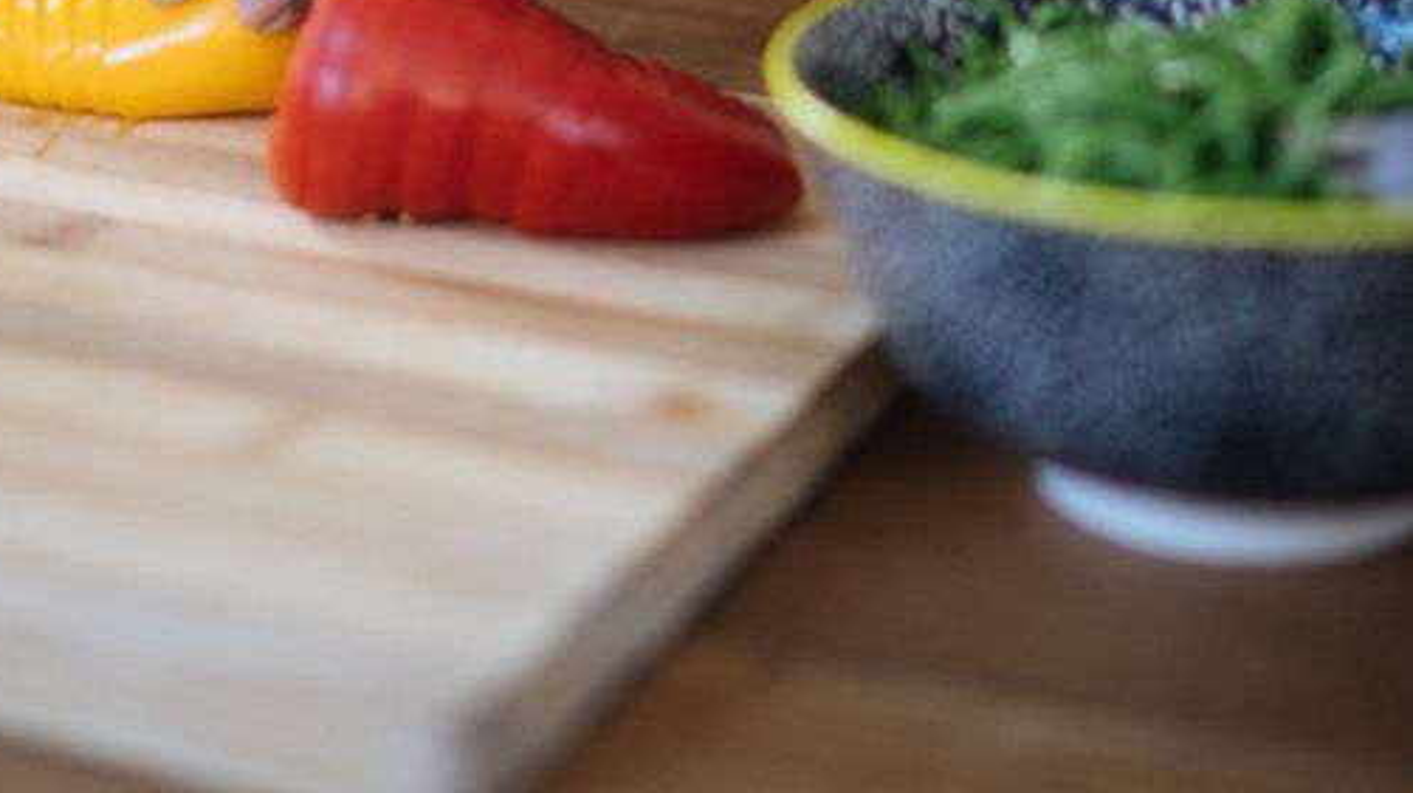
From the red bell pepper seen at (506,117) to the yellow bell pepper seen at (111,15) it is 4.5 inches.
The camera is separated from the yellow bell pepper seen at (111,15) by 32.3 inches.
